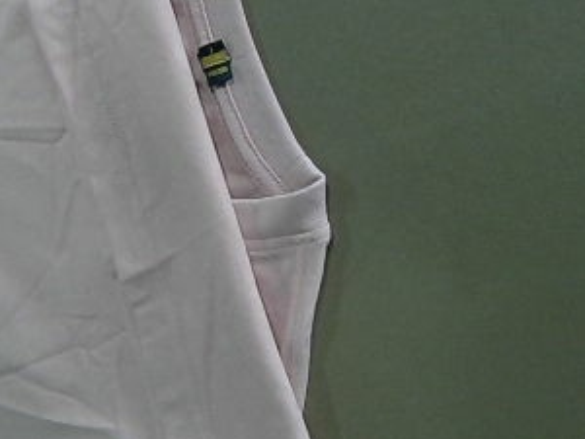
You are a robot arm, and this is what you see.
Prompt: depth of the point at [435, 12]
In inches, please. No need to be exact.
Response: 13 in

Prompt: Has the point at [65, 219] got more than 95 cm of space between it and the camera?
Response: no

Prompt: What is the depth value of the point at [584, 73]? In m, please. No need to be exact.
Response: 0.31 m

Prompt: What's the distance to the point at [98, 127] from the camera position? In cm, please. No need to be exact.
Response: 38 cm

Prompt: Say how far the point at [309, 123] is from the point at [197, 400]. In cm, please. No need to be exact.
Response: 12 cm

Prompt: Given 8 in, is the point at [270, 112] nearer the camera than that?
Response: no

